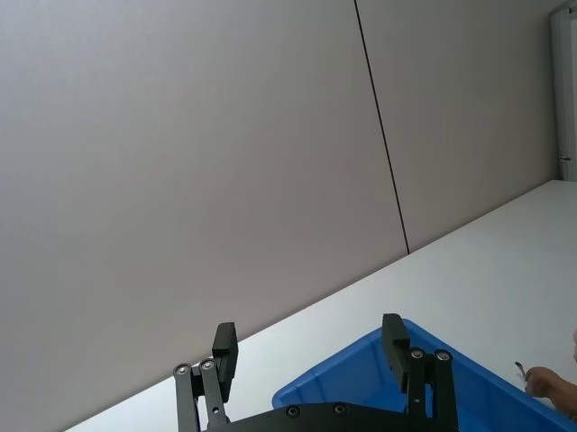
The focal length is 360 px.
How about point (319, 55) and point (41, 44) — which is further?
point (319, 55)

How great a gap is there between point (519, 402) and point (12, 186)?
0.577 m

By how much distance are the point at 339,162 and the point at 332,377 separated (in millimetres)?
347

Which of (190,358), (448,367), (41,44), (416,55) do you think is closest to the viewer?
(448,367)

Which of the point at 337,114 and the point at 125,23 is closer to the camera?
the point at 125,23

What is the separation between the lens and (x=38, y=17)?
41.9 centimetres

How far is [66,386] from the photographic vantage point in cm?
49.2

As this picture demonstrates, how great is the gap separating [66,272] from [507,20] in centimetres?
87.1

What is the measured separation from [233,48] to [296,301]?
1.365 ft

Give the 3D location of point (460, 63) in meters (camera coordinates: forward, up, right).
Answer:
(0.657, 0.275, 0.318)

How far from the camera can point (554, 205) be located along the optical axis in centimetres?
69.0

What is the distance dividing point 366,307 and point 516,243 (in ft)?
0.957

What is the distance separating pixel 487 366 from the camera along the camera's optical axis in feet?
1.315

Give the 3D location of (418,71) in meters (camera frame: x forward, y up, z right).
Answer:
(0.629, 0.248, 0.229)

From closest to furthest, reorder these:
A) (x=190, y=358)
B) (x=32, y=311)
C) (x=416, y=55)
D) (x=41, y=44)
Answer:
(x=41, y=44) → (x=32, y=311) → (x=190, y=358) → (x=416, y=55)

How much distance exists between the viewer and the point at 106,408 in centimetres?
51.7

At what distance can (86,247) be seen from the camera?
1.560ft

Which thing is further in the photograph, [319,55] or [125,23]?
[319,55]

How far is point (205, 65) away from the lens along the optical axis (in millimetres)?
497

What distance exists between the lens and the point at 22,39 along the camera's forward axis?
41.6 centimetres

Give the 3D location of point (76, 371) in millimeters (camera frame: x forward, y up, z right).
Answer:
(494, -226, -300)

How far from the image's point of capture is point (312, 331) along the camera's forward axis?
547 millimetres

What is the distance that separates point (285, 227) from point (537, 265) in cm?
39.5
